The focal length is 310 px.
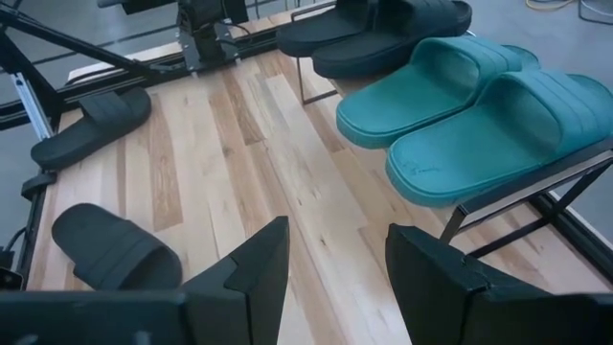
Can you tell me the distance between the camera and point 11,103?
693 mm

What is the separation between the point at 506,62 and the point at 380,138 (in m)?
0.161

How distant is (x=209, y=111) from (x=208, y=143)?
3.70 inches

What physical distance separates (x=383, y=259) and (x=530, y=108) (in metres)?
0.245

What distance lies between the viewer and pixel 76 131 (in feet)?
1.984

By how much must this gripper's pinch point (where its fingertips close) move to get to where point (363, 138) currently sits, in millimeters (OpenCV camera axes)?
(49, -56, 225)

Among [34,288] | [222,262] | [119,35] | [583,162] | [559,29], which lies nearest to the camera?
[222,262]

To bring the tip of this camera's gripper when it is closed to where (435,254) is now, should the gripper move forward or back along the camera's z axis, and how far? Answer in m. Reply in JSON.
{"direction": "back", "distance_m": 0.034}

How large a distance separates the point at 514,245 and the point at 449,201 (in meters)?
0.218

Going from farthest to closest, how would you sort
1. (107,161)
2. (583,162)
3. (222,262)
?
(107,161)
(583,162)
(222,262)

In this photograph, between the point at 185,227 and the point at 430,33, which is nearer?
the point at 430,33

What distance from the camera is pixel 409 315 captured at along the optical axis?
0.084 meters

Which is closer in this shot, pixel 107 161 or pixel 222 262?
pixel 222 262

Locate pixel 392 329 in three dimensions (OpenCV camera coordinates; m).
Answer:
(0.101, 0.186, 0.369)

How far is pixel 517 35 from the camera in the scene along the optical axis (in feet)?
7.132

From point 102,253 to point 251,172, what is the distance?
24.3 cm

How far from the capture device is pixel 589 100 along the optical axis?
0.954ft

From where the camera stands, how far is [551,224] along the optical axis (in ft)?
1.404

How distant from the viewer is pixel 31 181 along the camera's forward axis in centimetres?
56.4

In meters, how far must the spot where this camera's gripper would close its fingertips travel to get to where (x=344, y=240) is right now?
0.347

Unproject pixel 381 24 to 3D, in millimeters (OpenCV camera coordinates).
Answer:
(107, -216, 449)

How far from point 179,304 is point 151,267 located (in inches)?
17.25

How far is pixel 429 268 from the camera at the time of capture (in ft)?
0.241

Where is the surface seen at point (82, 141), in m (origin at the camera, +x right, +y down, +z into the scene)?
(-0.431, -0.061, 0.591)

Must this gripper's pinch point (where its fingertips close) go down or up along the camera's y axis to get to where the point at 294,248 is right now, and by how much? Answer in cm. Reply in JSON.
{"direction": "down", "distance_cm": 8.9}

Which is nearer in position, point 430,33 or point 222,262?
point 222,262

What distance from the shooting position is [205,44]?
72.1cm
